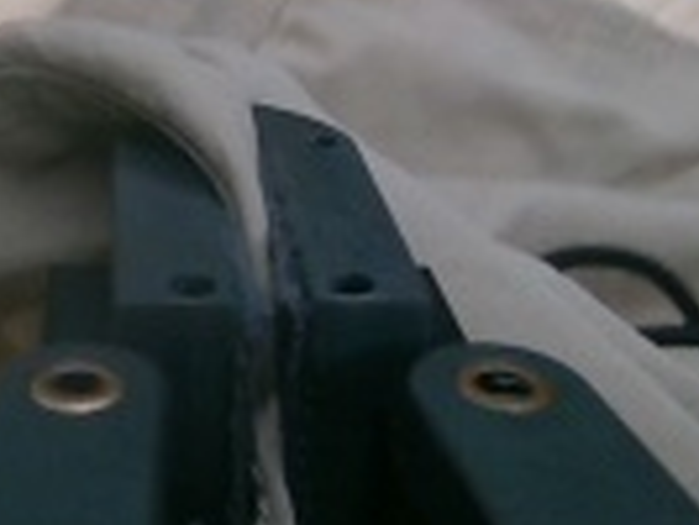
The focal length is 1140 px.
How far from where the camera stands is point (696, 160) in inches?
13.96

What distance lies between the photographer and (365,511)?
0.087 meters

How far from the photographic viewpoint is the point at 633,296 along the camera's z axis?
31.3 centimetres

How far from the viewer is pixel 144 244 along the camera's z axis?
0.086 m

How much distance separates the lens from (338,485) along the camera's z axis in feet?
0.284

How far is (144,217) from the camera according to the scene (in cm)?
9.0

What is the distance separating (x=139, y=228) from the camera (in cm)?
8.8

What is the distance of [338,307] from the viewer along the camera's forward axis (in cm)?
8.2

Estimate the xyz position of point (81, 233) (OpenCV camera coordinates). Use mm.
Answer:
(-28, -3, 115)

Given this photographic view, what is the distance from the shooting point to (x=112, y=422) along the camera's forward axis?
0.225ft

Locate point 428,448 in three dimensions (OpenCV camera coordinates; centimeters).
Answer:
(0.4, 1.1, 7.3)

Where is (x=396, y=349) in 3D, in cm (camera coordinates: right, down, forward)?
(0.3, 0.6, 8.4)
